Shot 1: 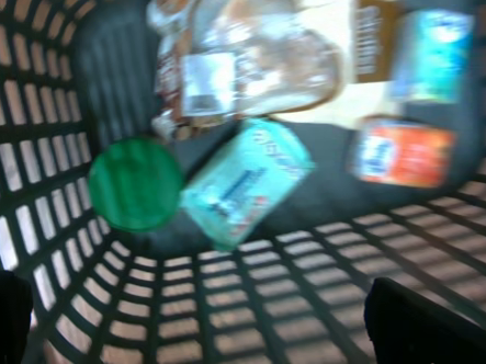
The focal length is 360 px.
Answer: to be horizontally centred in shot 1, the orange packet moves left.
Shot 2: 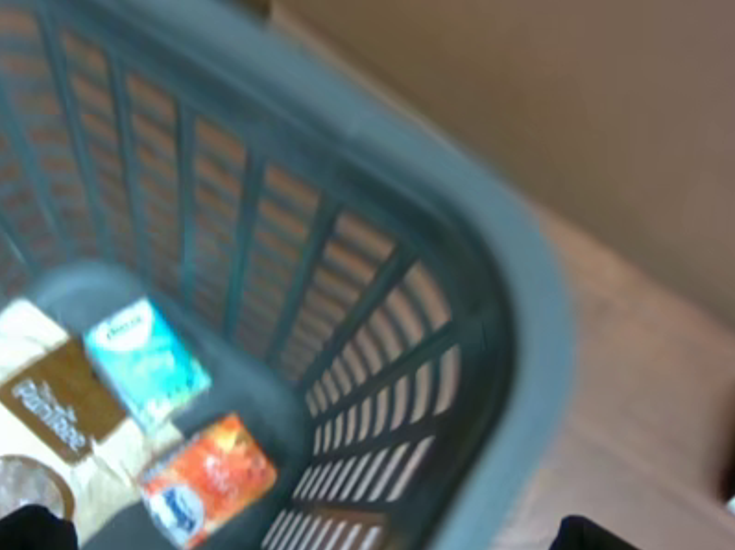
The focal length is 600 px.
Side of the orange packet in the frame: left.
